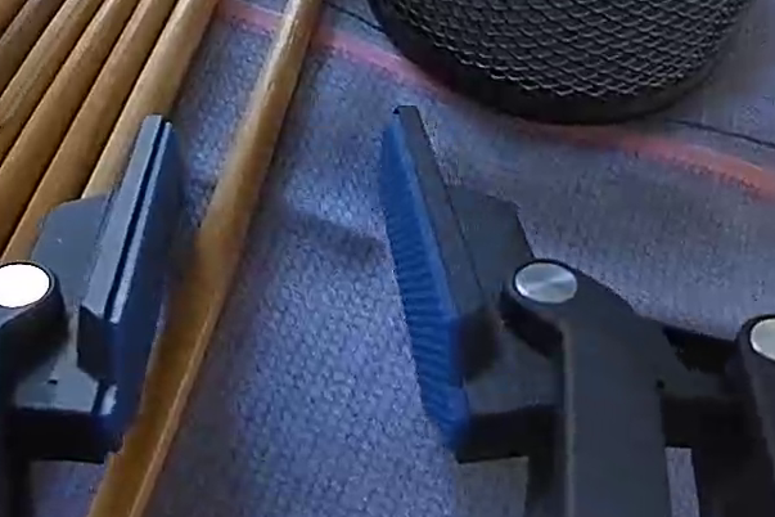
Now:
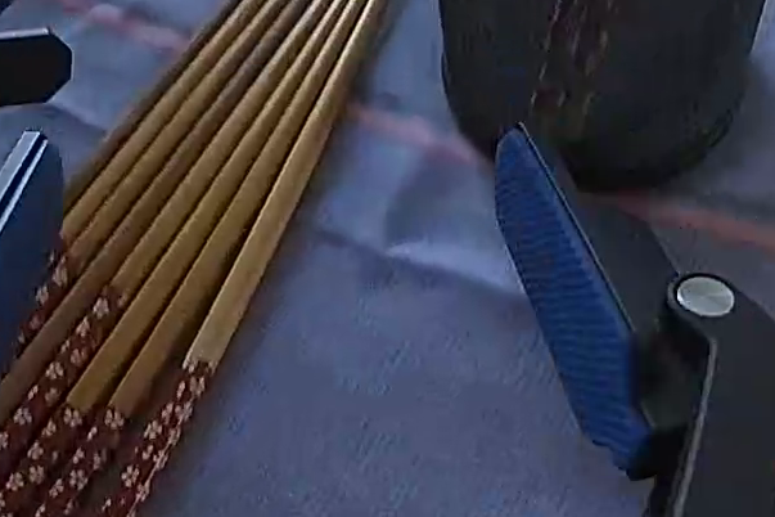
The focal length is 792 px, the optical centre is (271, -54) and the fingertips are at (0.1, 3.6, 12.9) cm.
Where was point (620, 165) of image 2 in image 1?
[612, 92]
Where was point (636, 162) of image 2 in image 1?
[633, 89]
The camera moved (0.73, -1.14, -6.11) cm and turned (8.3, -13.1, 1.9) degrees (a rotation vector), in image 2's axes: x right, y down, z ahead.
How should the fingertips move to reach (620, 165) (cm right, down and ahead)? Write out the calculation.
Same point in image 1: (612, 92)
Lens distortion: significant, but it mostly cancels in the depth
With the camera's turn undone = (612, 92) rotated by (-8.3, 13.1, -1.9) degrees = (884, 229)
Parallax in x = 884 - 620 = 264 px
Pixels from centre = 884 - 271 = 613 px
Depth = (focal length × move right - pixels from centre × move ahead) / parallax = (792 × 0.73 - 613 × (-6.11)) / 264 = (578.16 - (-3745.43)) / 264 = 4323.59 / 264 = 16.4 cm
Right of the camera ≈ 8.0 cm
Down from the camera ≈ 5.0 cm
From the fingertips = (right, down, depth) - fingertips = (8.0, 5.0, 16.4) - (0.1, 3.6, 12.9) = (7.9, 1.4, 3.5) cm
Between the fingers? no
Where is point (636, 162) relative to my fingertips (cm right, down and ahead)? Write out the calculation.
Same point in image 1: (633, 89)
Lens distortion: significant, but it mostly cancels in the depth
With the camera's turn undone = (633, 89) rotated by (-8.3, 13.1, -1.9) degrees = (912, 226)
Parallax in x = 912 - 636 = 276 px
Pixels from centre = 912 - 271 = 641 px
Depth = (focal length × move right - pixels from centre × move ahead) / parallax = (792 × 0.73 - 641 × (-6.11)) / 276 = (578.16 - (-3916.51)) / 276 = 4494.67 / 276 = 16.3 cm
Right of the camera ≈ 8.4 cm
Down from the camera ≈ 5.0 cm
From the fingertips = (right, down, depth) - fingertips = (8.4, 5.0, 16.3) - (0.1, 3.6, 12.9) = (8.3, 1.4, 3.4) cm
Between the fingers? no
